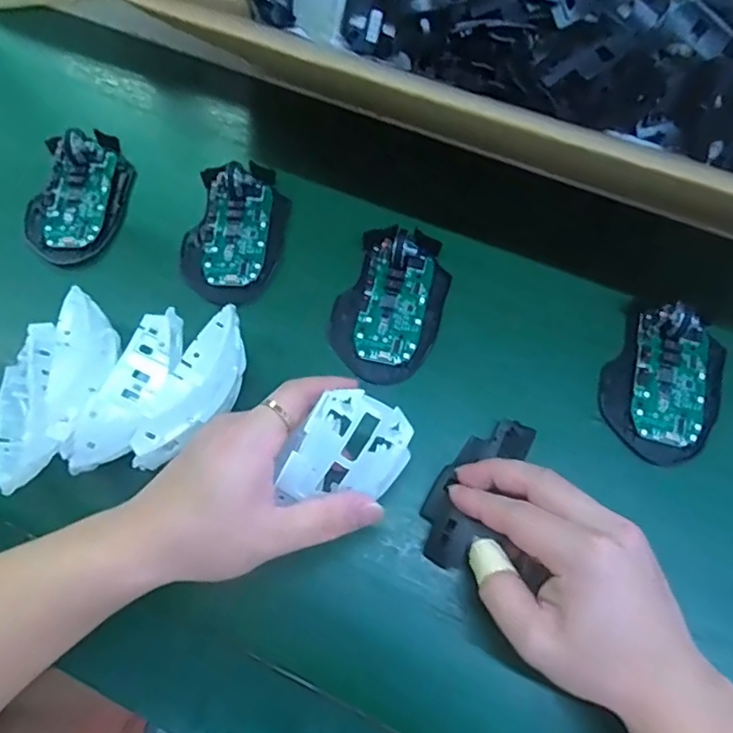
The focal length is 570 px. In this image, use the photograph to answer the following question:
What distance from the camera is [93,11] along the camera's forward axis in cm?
53.3

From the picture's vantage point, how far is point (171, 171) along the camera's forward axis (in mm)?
741

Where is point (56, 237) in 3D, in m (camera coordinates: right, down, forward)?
(-0.237, -0.099, 0.441)

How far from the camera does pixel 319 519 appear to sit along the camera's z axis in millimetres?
296

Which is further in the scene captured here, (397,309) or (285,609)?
(397,309)

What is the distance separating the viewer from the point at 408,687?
0.351 m

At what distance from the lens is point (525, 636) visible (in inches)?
11.22

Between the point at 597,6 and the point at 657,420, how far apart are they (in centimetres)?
29.8

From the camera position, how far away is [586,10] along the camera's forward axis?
1.355 feet

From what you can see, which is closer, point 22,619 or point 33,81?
point 22,619

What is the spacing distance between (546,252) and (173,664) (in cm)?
68.5

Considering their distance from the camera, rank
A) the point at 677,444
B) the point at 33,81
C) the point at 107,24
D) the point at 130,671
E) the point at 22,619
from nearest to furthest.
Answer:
the point at 22,619
the point at 130,671
the point at 677,444
the point at 107,24
the point at 33,81

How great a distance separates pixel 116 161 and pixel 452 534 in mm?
387

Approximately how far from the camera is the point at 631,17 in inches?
16.11

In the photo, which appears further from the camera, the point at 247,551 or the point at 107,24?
the point at 107,24

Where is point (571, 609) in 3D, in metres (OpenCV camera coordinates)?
(0.099, 0.117, 0.276)

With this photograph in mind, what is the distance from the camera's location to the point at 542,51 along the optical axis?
0.424 metres

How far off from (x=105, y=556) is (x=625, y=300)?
1.200ft

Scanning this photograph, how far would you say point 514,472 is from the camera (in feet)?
1.074

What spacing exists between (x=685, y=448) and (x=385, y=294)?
22.5 centimetres

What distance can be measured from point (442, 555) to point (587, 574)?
8.8 cm

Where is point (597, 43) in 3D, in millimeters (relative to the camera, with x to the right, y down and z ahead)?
(161, -225, 401)

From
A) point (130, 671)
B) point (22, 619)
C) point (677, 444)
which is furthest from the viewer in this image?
point (677, 444)
